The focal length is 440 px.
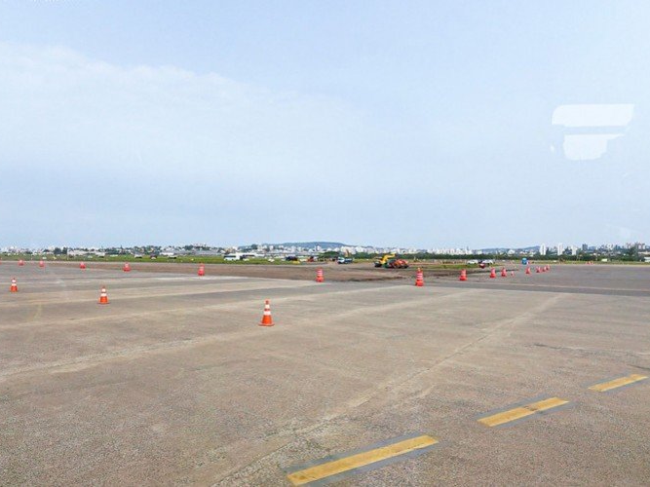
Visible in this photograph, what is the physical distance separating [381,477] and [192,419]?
242 centimetres

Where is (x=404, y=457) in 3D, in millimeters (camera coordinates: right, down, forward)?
(742, 1990, 4073)

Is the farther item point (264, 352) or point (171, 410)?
point (264, 352)

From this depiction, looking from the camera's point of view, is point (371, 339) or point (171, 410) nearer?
point (171, 410)

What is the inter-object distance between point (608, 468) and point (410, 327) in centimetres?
753

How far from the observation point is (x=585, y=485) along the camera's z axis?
3.59m

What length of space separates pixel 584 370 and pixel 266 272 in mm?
35259

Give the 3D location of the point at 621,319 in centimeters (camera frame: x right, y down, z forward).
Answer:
(871, 226, 1283)

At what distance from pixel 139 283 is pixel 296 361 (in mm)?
20576

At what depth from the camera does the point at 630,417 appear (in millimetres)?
5139

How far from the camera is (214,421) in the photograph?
16.4ft

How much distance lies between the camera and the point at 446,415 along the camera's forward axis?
5.17 meters

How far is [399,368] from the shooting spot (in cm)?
736

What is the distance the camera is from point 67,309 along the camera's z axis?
572 inches

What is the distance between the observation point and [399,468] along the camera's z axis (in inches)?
152

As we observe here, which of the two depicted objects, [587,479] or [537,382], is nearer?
[587,479]

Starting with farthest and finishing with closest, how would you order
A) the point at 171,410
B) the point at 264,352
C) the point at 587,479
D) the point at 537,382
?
1. the point at 264,352
2. the point at 537,382
3. the point at 171,410
4. the point at 587,479

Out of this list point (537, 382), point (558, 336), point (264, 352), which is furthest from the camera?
point (558, 336)

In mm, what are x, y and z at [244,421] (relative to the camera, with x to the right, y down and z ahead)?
(-919, 2024, 5000)

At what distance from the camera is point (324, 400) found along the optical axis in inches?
225

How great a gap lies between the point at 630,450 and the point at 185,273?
3789cm

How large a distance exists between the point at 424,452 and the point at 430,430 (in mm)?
589

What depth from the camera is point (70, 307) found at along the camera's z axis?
15007mm
